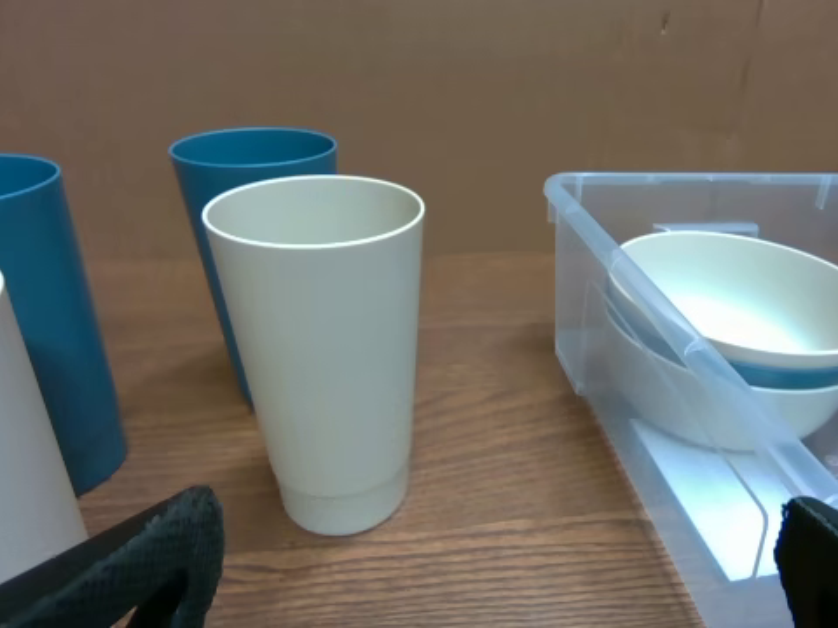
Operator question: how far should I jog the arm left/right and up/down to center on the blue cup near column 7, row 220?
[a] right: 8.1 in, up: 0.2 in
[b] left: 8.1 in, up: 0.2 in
[b]
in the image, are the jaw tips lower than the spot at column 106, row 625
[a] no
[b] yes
[a]
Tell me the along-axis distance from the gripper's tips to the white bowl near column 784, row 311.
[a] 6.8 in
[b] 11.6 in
[b]
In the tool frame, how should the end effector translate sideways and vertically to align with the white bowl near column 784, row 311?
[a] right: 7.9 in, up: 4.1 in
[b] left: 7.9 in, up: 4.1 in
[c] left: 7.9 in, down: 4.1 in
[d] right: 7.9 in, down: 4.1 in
[d]
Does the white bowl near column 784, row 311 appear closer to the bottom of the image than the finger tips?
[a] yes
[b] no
[b]
